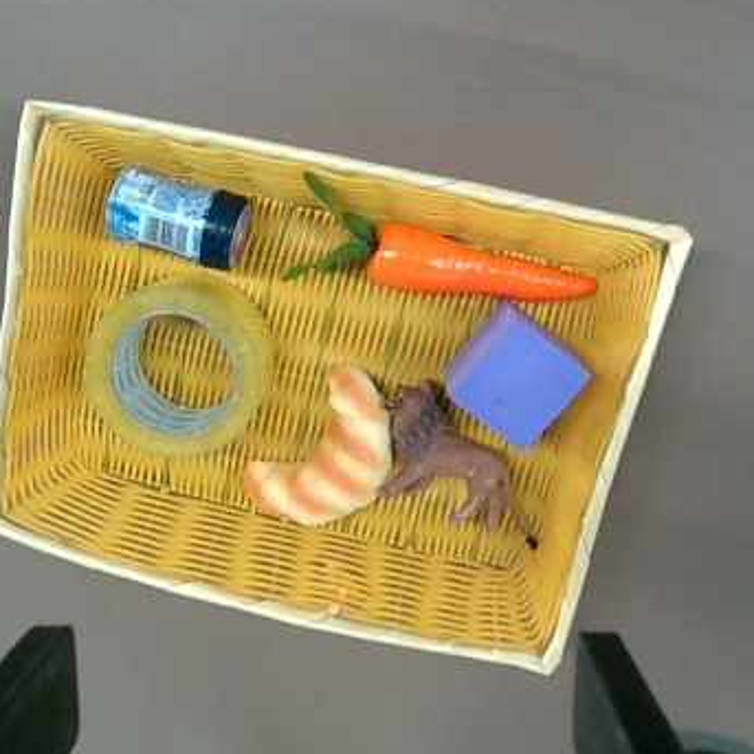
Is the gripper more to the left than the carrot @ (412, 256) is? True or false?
True

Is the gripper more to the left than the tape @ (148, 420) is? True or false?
False

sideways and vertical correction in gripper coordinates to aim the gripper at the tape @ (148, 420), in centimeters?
14.1 to the left, 3.5 down

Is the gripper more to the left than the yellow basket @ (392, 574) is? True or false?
True

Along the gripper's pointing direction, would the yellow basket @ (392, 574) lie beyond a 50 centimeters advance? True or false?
False

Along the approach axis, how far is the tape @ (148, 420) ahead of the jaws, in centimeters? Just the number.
38.3

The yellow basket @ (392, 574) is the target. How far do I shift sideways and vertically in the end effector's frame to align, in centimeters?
1.6 to the right, 14.4 down

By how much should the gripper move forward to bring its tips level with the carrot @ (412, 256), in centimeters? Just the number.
37.0

